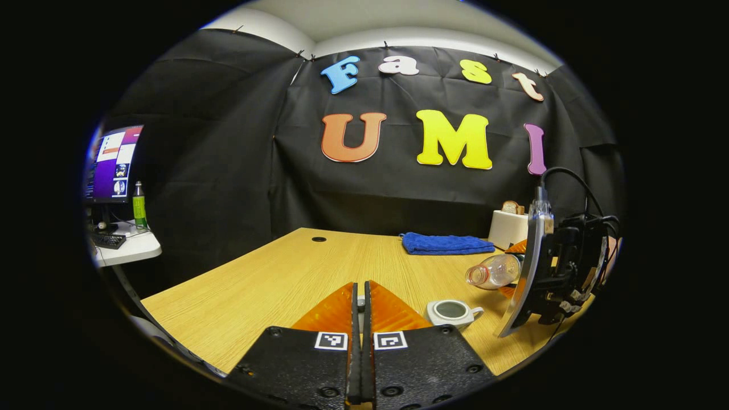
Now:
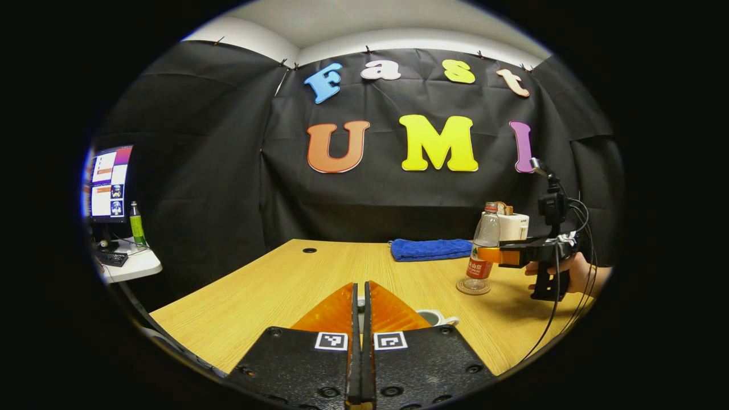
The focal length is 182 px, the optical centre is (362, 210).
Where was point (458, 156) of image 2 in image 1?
[473, 154]
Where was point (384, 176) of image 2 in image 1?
[399, 169]
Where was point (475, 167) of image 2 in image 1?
[489, 165]
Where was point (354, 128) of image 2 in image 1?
[370, 119]
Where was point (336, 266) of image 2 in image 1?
[346, 257]
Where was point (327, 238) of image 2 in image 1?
[337, 228]
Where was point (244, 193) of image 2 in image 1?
[253, 179]
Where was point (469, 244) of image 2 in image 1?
[481, 241]
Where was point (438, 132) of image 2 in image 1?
[455, 128]
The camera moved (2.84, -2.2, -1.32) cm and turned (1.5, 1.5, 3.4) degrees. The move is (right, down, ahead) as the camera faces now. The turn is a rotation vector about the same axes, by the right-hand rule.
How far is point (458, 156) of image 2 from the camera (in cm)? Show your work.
Same point in image 1: (473, 154)
Lens distortion: too large to triangulate
Estimated depth ≈ 65.9 cm
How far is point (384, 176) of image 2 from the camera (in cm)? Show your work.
Same point in image 1: (399, 169)
Lens distortion: too large to triangulate
Estimated depth ≈ 74.1 cm
